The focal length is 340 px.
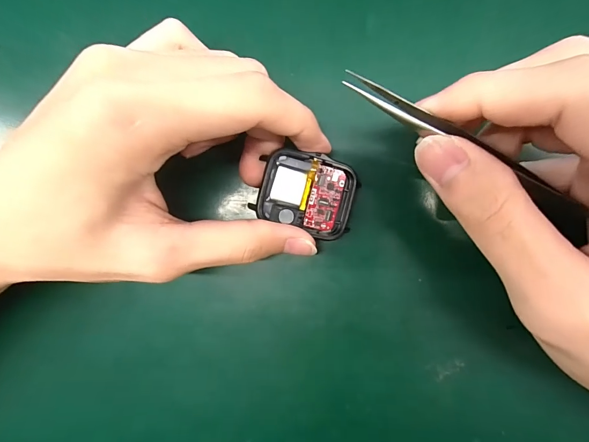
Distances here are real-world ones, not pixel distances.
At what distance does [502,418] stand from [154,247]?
0.17m

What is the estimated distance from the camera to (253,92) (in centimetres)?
11.6

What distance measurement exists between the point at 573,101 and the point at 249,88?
0.308 feet

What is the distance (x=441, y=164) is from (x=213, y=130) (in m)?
0.08

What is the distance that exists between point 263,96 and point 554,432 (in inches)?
7.57

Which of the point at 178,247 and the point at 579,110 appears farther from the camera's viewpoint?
the point at 178,247

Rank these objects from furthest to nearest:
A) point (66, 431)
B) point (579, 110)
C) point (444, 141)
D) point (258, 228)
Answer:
point (66, 431) > point (258, 228) > point (444, 141) > point (579, 110)

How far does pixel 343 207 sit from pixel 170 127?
0.09m

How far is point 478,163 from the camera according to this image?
10.9cm

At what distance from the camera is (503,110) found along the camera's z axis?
0.10 metres

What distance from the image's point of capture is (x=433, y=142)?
0.374 ft

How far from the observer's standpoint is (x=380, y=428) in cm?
16.3

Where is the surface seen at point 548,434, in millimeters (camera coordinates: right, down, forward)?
(114, 96, 152)

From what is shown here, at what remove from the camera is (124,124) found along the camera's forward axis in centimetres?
9.9

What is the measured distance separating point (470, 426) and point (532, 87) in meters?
0.15

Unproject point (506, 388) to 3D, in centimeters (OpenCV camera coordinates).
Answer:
(9.8, 7.7, 15.6)

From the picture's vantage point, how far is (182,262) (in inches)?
5.24

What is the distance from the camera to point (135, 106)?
0.10 m

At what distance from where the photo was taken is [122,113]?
0.324 ft

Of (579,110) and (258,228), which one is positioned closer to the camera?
(579,110)

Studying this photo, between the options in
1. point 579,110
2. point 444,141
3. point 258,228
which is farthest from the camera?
point 258,228

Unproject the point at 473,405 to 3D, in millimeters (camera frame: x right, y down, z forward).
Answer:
(84, 87, 159)

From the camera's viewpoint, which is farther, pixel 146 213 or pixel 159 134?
pixel 146 213
